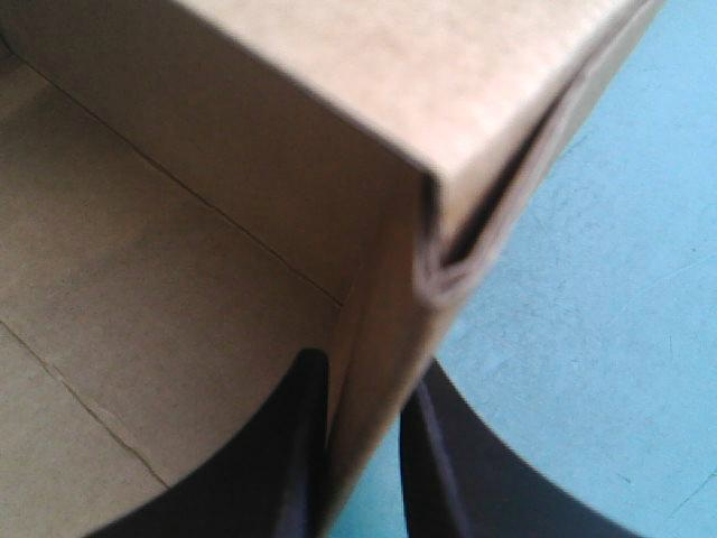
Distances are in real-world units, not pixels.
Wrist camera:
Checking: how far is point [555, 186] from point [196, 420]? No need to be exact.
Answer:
approx. 0.21 m
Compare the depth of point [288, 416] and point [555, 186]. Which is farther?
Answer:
point [555, 186]
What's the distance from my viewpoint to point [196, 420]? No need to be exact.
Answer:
approx. 0.22 m
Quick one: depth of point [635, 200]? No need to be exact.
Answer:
approx. 0.29 m
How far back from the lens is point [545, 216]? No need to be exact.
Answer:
approx. 0.29 m
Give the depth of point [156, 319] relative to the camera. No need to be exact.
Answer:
approx. 0.23 m
